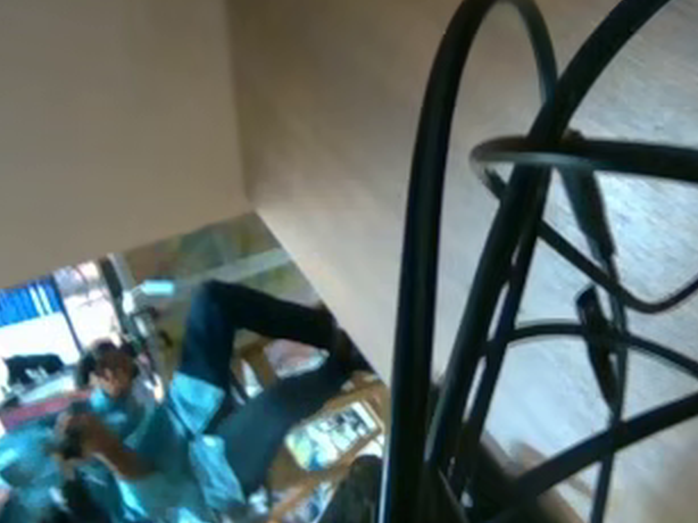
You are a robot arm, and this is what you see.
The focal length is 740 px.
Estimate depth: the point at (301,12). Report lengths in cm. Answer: About 54.8 cm.
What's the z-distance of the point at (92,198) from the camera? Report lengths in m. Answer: About 0.749 m.
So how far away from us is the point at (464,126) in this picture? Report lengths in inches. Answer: About 15.7 in.
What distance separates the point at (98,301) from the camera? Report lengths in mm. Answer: About 2348 mm.
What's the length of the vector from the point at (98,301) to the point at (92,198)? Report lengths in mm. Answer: About 1690 mm.
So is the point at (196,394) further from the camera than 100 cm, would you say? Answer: Yes.
